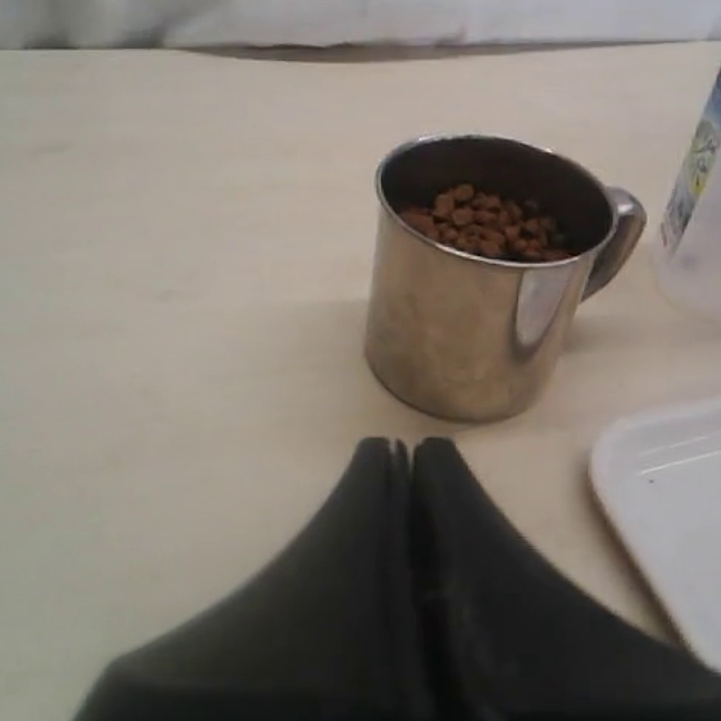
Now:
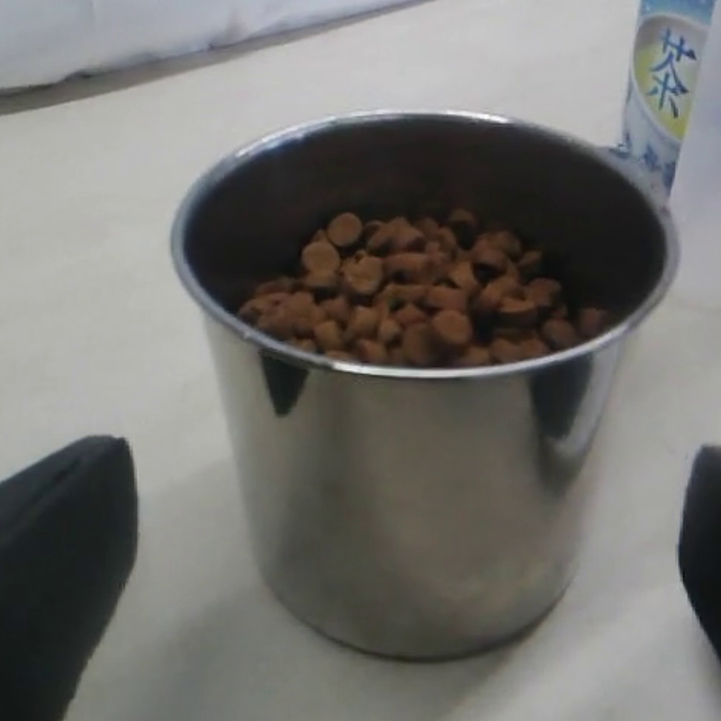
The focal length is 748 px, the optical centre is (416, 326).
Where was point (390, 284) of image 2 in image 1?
[473, 224]
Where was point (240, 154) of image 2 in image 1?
[420, 139]
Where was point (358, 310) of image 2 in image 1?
[451, 230]
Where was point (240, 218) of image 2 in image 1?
[411, 170]
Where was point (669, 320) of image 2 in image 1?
[662, 314]
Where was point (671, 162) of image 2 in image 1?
[688, 213]
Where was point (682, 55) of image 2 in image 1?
[708, 149]
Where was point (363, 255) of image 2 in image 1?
[466, 207]
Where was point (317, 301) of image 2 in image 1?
[434, 221]
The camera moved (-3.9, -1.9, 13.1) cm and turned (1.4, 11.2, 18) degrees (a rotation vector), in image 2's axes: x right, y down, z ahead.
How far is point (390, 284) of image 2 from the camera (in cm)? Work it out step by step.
Match in image 1: (473, 224)
Lens distortion: small
Corrected for the turn = (473, 224) rotated by (-1.4, -11.2, -18) degrees = (297, 252)
Parallax in x = 297 − 390 = -93 px
Pixels from centre = 297 − 416 = -119 px
Depth = (focal length × move right − pixels from centre × move ahead) / parallax = (748 × (-3.9) − (-119) × 13.1) / (-93) = (-2917.2 − (-1558.9)) / (-93) = -1358.3 / (-93) = 14.6 cm
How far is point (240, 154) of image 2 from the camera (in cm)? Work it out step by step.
Match in image 1: (420, 139)
Lens distortion: small
Corrected for the turn = (420, 139) rotated by (-1.4, -11.2, -18) degrees = (218, 185)
Parallax in y = 185 − 154 = 31 px
Pixels from centre = 185 − 326 = -141 px
Depth = (focal length × move down − pixels from centre × move ahead) / parallax = (748 × (-1.9) − (-141) × 13.1) / 31 = (-1421.2 − (-1847.1)) / 31 = 425.9 / 31 = 13.7 cm
